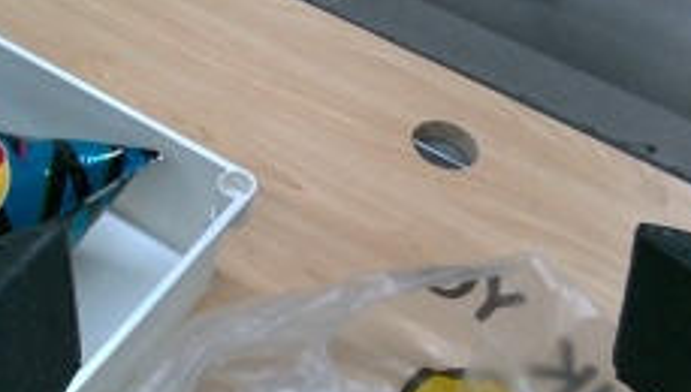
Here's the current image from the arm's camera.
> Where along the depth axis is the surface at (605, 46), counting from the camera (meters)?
1.778 meters
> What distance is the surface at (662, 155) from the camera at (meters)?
1.537 meters
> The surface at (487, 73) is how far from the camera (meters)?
1.595 meters
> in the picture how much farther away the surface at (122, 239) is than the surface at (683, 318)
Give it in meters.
0.288 meters
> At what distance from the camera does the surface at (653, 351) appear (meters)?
0.094 meters
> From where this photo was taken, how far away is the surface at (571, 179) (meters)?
0.493 meters
